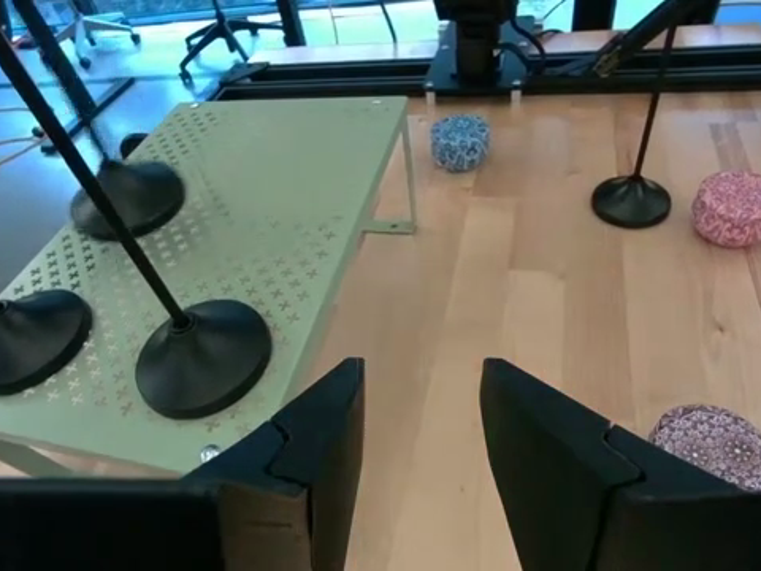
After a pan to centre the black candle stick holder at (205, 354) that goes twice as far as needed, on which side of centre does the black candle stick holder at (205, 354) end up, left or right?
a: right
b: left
a
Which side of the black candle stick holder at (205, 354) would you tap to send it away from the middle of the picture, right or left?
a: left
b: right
b
